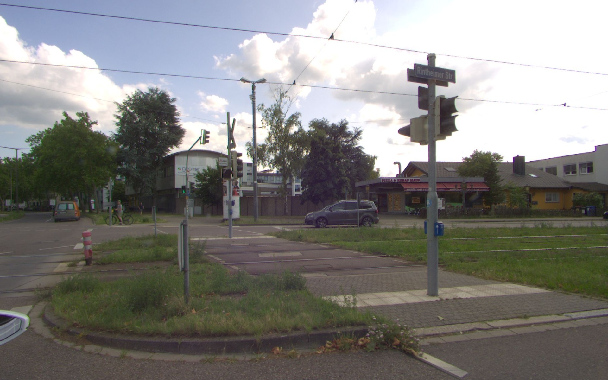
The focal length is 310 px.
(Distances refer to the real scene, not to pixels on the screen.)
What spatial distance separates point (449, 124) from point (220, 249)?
318 inches

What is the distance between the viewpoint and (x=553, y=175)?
4416 centimetres

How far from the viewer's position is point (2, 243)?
11.8 meters

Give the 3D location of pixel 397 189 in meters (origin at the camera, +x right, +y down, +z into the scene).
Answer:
(10.52, -0.69, 35.14)

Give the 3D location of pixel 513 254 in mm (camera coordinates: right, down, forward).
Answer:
(5885, 1594, 8740)

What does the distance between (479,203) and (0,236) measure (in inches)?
1741

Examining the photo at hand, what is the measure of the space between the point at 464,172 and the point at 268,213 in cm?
2400

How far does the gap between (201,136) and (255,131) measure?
5.86 meters

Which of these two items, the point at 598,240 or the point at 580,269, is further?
the point at 598,240

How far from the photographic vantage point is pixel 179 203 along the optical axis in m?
46.8

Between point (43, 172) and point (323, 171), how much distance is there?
51.3m

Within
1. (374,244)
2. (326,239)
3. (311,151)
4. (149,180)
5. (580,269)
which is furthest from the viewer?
(149,180)

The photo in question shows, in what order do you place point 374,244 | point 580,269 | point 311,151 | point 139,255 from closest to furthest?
point 580,269
point 139,255
point 374,244
point 311,151

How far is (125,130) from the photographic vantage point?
4377cm

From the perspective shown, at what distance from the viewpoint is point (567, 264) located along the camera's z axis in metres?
7.18

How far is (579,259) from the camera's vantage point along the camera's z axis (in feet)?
25.9

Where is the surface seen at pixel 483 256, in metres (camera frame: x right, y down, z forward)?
(4.81, 1.59, 8.37)

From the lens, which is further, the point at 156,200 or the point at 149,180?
the point at 156,200

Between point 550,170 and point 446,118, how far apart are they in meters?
63.4

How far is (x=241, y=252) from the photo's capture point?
31.6 ft

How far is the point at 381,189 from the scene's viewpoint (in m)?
36.4

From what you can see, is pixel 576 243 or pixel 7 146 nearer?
pixel 576 243

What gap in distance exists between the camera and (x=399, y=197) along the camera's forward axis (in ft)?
116
